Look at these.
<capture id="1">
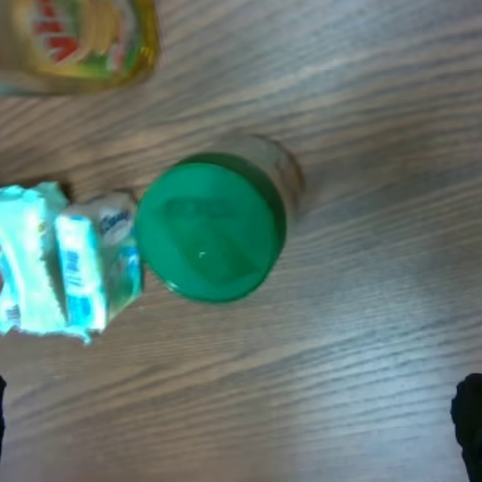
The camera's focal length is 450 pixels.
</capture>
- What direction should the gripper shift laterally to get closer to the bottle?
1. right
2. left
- 2
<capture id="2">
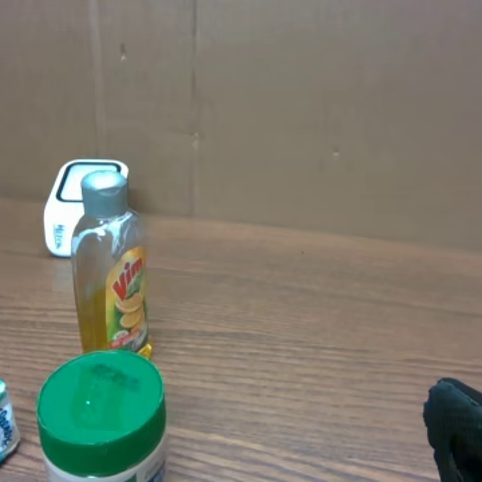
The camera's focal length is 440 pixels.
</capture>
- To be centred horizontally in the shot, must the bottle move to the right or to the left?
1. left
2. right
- 2
